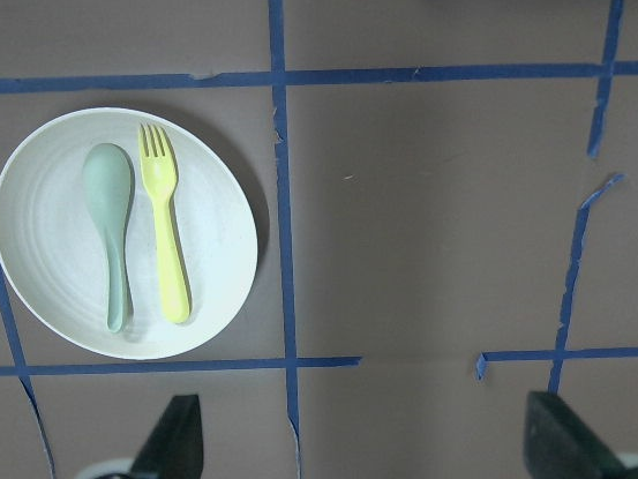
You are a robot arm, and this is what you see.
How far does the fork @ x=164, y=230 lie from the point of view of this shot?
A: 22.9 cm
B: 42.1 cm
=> B: 42.1 cm
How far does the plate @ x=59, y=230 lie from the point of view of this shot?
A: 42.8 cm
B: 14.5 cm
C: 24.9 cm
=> A: 42.8 cm
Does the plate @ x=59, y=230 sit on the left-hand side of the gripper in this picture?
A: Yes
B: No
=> A: Yes
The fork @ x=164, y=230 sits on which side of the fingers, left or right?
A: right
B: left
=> B: left
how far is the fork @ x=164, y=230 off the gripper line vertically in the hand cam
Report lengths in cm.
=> Up: 1.8 cm
